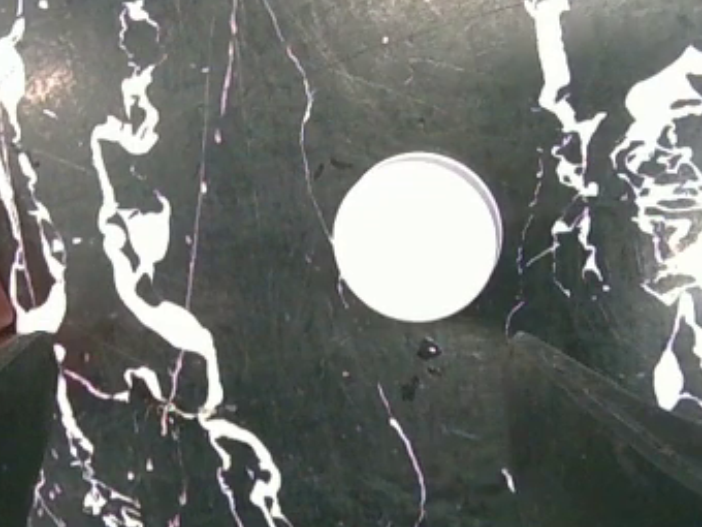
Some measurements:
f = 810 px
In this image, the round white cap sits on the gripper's right.
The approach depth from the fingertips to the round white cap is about 44 mm.
